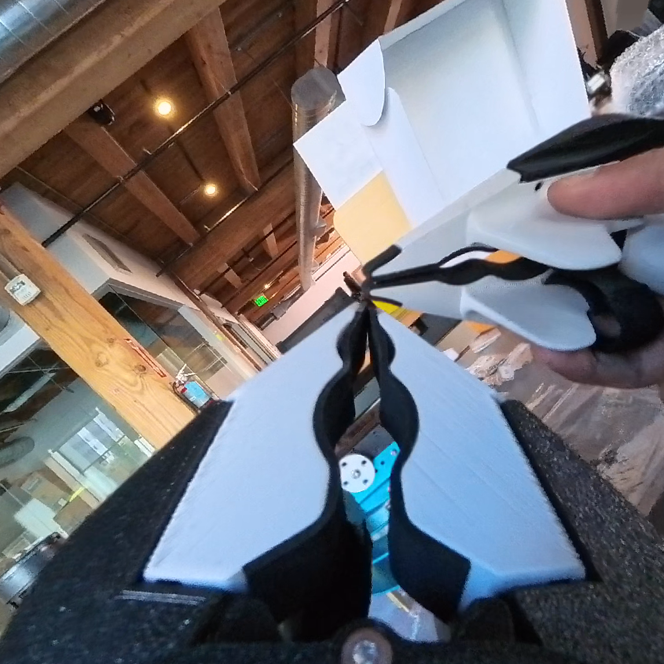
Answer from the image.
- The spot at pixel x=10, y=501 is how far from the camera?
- Looks like 415.6 centimeters.
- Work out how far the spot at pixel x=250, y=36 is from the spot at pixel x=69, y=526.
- 476.4 centimeters or so.
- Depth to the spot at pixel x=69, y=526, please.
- The camera is 412.8 centimeters from the spot at pixel x=69, y=526.
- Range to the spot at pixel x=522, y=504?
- Around 7.0 centimeters.
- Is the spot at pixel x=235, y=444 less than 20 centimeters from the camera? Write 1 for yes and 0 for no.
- 1
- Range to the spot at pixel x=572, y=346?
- It's about 14.8 centimeters away.
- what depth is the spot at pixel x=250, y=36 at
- Close to 473.2 centimeters.
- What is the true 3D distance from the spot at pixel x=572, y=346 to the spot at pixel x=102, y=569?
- Roughly 14.1 centimeters in a straight line.
